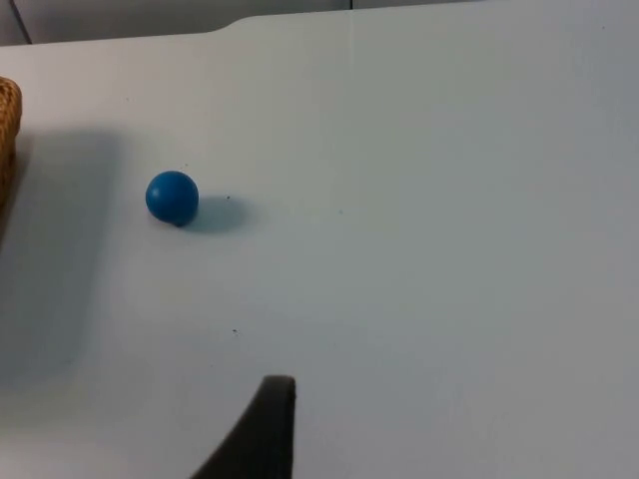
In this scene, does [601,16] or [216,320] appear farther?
[601,16]

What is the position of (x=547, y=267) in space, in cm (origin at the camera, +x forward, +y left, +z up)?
(47.6, -17.8, -0.9)

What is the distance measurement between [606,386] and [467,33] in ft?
1.449

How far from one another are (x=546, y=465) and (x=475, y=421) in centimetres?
4.8

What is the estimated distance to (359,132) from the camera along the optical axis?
58.8 centimetres

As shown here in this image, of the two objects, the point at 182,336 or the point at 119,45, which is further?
the point at 119,45

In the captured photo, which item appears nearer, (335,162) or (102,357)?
(102,357)

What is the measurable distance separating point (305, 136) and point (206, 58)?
0.174 metres

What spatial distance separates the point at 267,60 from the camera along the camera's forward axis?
0.670 metres

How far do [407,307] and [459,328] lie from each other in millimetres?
40

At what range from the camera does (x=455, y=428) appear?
395 millimetres

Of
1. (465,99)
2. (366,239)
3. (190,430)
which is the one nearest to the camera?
(190,430)

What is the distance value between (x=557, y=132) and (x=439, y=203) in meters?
0.151

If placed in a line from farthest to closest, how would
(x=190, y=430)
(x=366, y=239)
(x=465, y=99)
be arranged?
1. (x=465, y=99)
2. (x=366, y=239)
3. (x=190, y=430)

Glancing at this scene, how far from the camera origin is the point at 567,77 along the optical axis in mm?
633

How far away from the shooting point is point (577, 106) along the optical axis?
60.3 cm

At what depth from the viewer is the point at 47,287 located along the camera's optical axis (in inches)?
18.79

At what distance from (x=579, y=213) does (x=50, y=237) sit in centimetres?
44.2

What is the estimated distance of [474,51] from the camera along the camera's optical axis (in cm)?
66.9

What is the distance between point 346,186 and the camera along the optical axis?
0.541 metres

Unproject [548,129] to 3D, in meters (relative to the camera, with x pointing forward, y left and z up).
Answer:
(0.582, -0.218, 0.121)

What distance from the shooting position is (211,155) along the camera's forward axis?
57.3 cm

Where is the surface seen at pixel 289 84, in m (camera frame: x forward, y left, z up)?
(0.641, 0.031, 0.182)
